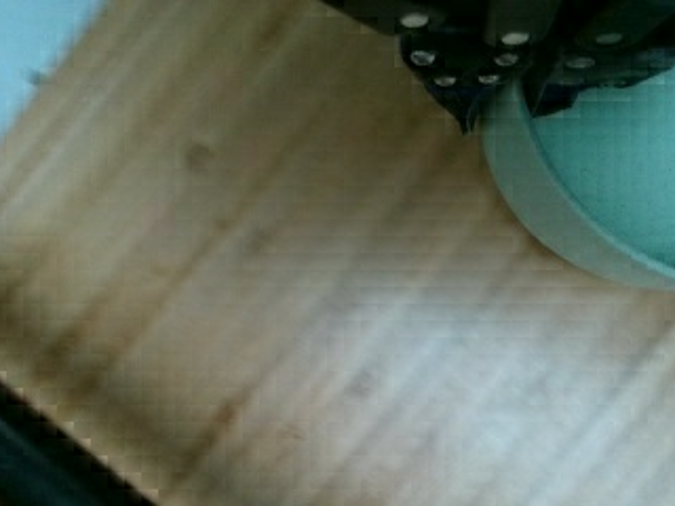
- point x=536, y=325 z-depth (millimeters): 213
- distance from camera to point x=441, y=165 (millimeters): 222
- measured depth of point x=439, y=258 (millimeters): 220
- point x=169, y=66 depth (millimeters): 238
